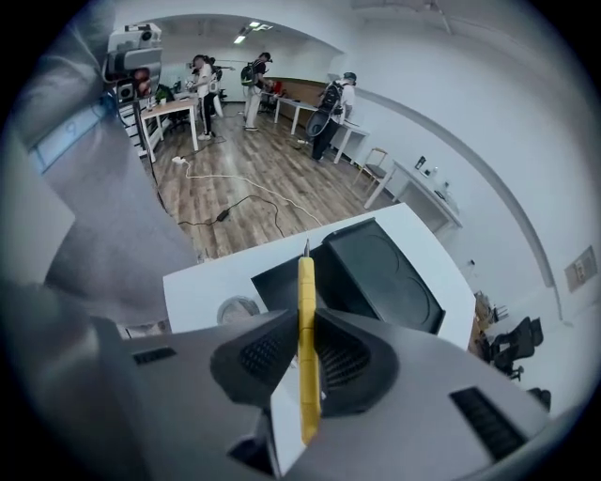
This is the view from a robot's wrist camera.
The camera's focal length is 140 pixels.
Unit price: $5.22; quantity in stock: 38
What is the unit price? $5.22 per unit
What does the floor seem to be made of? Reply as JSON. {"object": "floor", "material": "wood or wood-look planks"}
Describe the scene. A gripper holds a thin yellow tool with a pointed tip above a white table with a black box on it. Behind it is a white-walled room with a wood-look floor, where several people stand near tables, some wearing backpacks. Cables run across the floor.
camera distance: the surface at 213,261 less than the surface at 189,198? Yes
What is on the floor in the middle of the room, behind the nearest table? There are cables running across the floor there.
